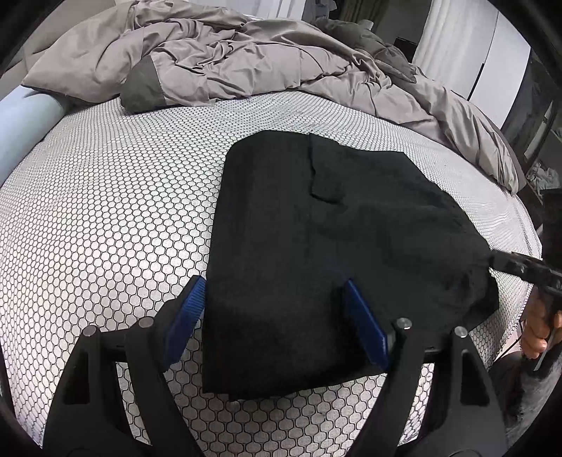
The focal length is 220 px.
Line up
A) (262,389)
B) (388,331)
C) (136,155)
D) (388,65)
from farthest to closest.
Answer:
(388,65)
(136,155)
(262,389)
(388,331)

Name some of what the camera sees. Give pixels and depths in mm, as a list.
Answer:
- crumpled grey duvet [228, 59]: 431 mm
- honeycomb-patterned cover [105, 211]: 176 mm

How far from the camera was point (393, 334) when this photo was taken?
6.4cm

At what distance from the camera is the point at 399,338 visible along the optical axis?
6.2 centimetres

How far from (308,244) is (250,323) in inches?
2.65

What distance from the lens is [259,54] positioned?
0.453 m

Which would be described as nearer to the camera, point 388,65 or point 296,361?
point 296,361

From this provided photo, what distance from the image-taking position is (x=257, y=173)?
0.590 ft

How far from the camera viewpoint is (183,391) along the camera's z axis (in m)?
0.095

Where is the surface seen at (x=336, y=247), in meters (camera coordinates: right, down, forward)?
(0.045, 0.018, 0.152)

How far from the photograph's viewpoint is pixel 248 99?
449 mm

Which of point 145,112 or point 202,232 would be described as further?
point 145,112

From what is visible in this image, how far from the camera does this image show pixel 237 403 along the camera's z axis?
0.096 metres

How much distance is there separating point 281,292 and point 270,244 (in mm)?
35

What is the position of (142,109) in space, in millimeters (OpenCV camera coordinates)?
(-268, -230, 336)

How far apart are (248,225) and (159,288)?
8.3 cm

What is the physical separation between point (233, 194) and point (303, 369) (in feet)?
0.440

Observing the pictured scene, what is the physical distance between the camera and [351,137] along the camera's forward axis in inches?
15.49
